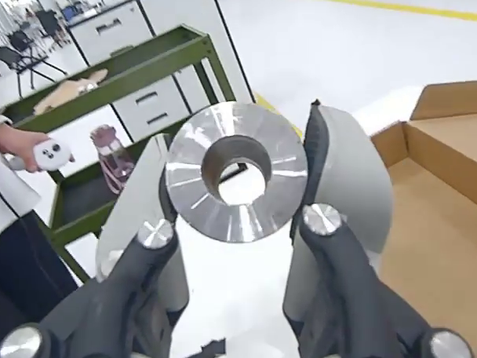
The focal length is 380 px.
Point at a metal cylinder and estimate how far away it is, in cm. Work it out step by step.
Pixel: (280, 159)
Edges: (165, 172), (307, 172)
Span in the image = 307 - 165 = 142 px
Actual span ≈ 4.0 cm
Distance from the camera = focal length × actual span / span in the image = 380 × 4.0 / 142 = 10.7 cm
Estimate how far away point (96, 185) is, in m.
1.343
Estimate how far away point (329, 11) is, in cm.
350.6
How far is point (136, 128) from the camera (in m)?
2.116
